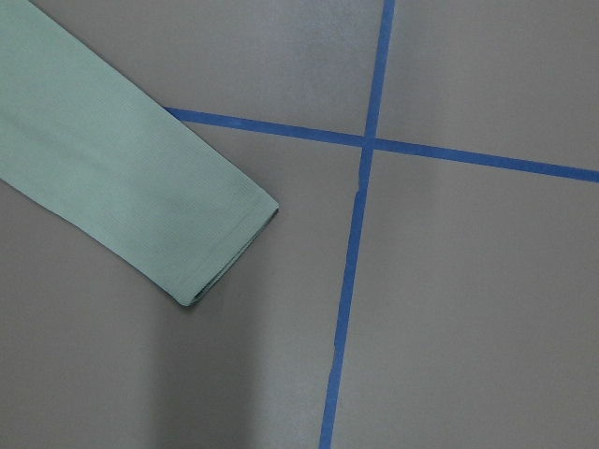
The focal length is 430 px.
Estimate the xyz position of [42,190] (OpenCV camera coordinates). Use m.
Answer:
(-0.231, -0.029, 0.386)

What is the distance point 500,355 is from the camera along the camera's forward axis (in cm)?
38.0

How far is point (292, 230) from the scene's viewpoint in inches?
15.17

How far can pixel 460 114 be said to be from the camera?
1.271 feet

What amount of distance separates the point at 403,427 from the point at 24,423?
33.4 centimetres

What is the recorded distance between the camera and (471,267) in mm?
383

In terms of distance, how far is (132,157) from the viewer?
0.385 metres

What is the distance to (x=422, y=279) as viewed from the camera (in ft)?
1.256

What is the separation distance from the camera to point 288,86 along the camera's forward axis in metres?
0.389

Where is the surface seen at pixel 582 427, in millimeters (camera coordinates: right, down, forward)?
(248, 180, 378)

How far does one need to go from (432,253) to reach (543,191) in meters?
0.113

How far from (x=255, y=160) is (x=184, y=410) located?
0.752 ft

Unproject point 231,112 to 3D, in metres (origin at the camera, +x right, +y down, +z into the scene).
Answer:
(-0.062, -0.099, 0.389)

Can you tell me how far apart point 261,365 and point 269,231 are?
11.8 cm

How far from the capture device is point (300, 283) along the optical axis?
383mm

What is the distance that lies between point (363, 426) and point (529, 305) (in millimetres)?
181

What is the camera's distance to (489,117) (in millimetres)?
387

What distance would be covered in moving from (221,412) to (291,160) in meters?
0.232
